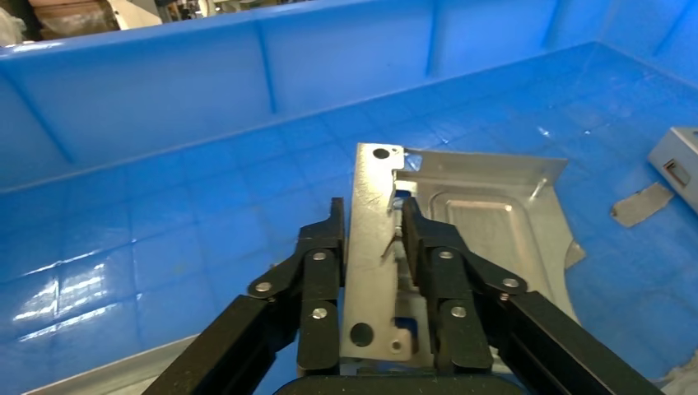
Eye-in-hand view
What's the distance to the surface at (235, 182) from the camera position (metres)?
Roughly 0.291 m
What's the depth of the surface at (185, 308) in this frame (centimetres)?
Roughly 21.9 cm
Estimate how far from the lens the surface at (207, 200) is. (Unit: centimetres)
Roughly 27.9 cm
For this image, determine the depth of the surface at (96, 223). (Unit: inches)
Roughly 10.3 in
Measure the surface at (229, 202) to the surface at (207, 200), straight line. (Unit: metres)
Roughly 0.018 m
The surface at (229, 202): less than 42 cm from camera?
Yes
